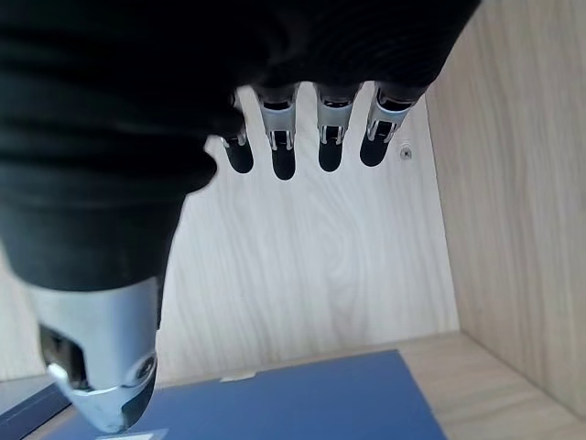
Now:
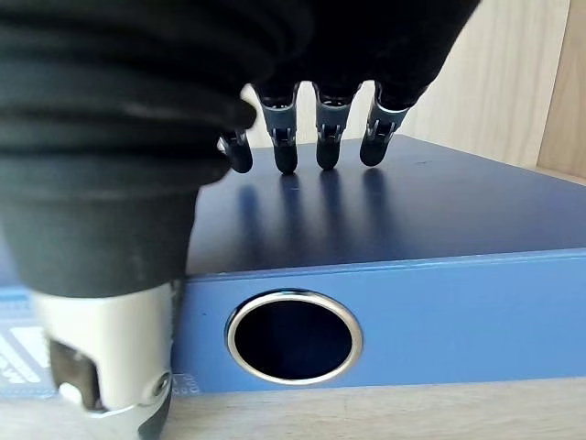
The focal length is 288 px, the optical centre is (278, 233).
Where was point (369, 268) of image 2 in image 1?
out of view
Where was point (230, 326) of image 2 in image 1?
out of view
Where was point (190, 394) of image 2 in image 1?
out of view
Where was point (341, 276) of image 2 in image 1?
out of view
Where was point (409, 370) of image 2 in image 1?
out of view
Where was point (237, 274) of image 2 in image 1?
out of view
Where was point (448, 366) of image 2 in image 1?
out of view
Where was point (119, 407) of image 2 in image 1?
moved
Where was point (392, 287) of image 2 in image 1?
out of view
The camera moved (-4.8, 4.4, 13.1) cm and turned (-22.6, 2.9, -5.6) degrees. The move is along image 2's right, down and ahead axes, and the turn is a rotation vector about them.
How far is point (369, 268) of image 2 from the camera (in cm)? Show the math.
Match in image 1: out of view, so can't triangulate
Estimated depth ≈ 7.7 cm
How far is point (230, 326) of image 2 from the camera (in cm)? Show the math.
Match in image 1: out of view, so can't triangulate
Estimated depth ≈ 8.2 cm
